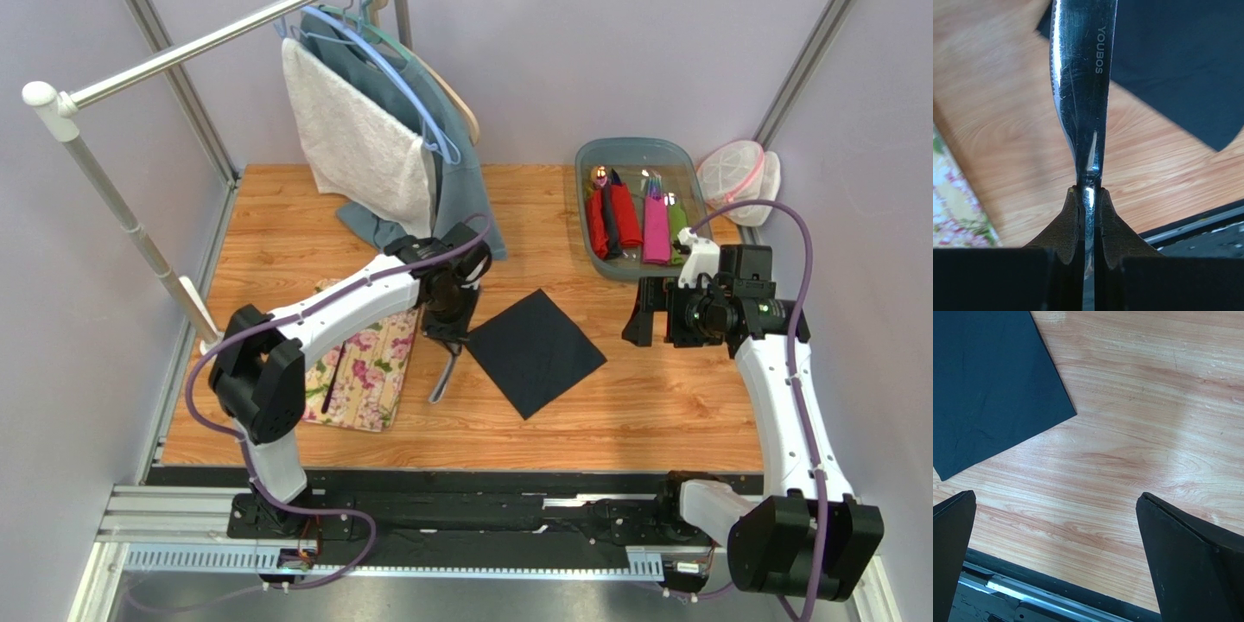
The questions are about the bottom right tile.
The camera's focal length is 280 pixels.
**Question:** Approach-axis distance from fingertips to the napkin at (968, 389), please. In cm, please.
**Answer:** 19.0 cm

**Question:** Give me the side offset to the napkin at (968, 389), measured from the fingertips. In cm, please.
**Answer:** 10.1 cm to the left

